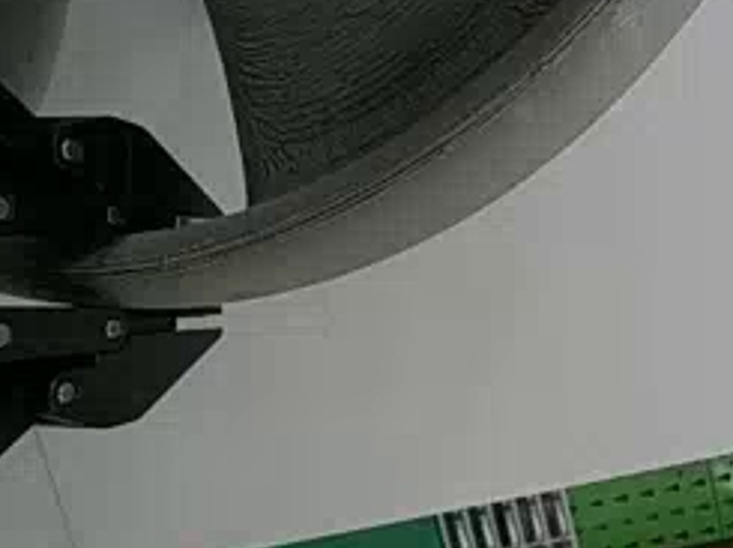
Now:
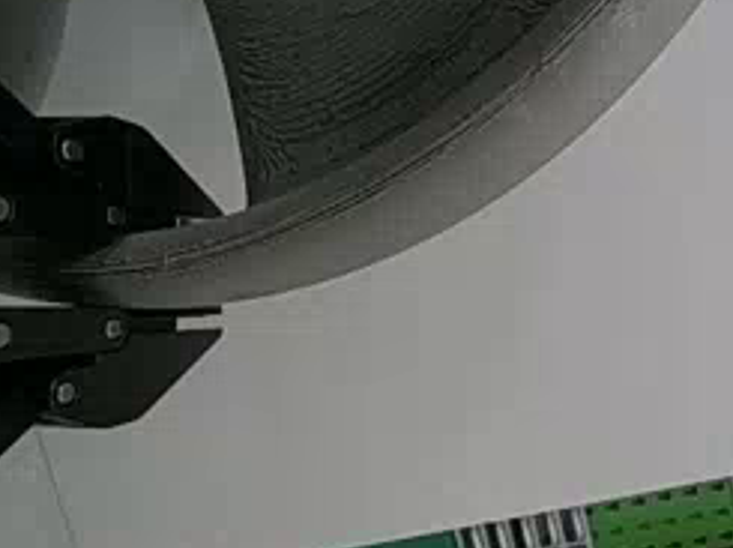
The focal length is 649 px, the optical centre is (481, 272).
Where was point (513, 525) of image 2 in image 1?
[498, 520]
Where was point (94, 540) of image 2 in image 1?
[90, 531]
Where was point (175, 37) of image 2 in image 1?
[169, 47]
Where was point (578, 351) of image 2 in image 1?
[556, 345]
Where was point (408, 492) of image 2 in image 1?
[394, 481]
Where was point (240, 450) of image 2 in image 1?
[233, 442]
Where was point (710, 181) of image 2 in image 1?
[678, 184]
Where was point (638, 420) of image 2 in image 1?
[612, 410]
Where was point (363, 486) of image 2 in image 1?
[351, 476]
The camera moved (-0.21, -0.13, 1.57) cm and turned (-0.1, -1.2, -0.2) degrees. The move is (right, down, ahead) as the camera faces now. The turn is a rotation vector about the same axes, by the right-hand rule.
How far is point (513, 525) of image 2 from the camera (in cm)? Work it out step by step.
Match in image 1: (498, 520)
Lens distortion: small
Corrected for the turn = (498, 520) rotated by (0.1, 1.2, 0.2) degrees = (511, 519)
Shift in y = 519 - 525 = -6 px, too small to triangulate
Depth ≈ 108.3 cm
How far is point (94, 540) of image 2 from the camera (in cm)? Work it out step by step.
Match in image 1: (90, 531)
Lens distortion: small
Corrected for the turn = (90, 531) rotated by (0.1, 1.2, 0.2) degrees = (108, 525)
Shift in y = 525 - 540 = -15 px
Pixels from centre = 525 - 272 = 253 px
Depth = (focal length · move down - pixels from centre · move ahead) / shift = (649 · (-0.13) - 253 · 1.57) / (-15) = (-84.37 - 397.21) / (-15) = -481.58 / (-15) = 32.1 cm
